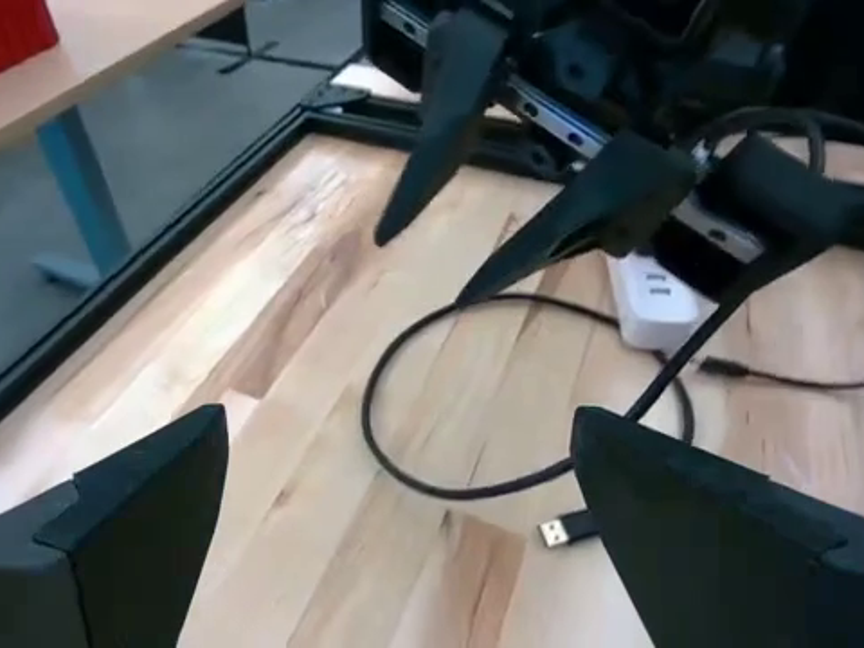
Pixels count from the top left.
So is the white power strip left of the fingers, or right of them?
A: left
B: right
B
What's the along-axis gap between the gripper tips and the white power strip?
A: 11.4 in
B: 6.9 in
A
